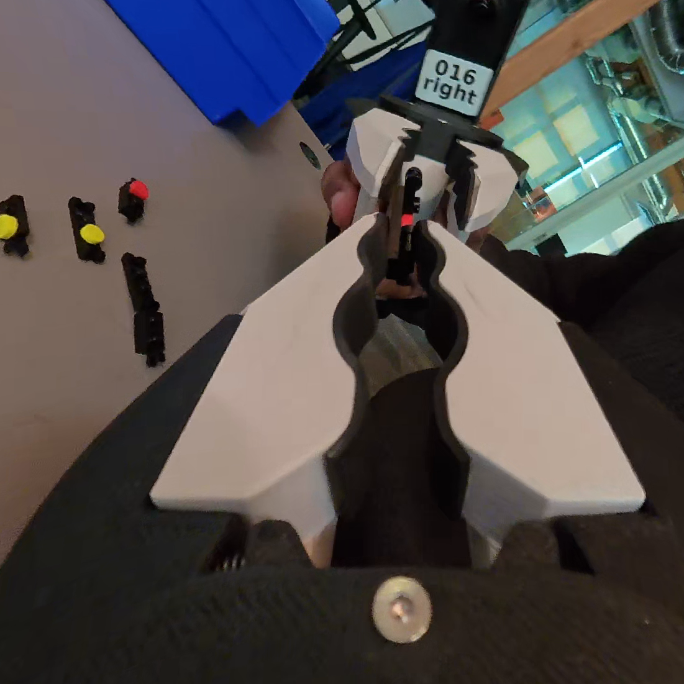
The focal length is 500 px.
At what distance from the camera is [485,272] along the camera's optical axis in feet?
0.341

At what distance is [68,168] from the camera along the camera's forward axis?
0.221 m

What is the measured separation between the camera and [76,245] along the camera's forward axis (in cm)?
20.4

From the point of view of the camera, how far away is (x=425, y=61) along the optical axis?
262 mm

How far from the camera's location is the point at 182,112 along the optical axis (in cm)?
32.9

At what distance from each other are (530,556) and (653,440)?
2.7 centimetres

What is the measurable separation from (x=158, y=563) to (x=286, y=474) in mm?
17

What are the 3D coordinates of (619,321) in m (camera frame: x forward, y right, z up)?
(0.295, 0.177, 0.014)

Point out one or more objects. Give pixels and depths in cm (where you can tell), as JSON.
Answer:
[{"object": "red pin", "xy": [408, 220]}, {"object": "long black beam", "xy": [143, 308], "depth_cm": 21.0}]

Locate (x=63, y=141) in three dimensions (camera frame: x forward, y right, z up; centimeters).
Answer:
(22.5, -11.8, 9.0)

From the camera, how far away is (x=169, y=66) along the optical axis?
1.095 feet

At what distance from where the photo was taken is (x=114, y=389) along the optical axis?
0.191 meters

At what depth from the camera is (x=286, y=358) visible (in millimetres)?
89
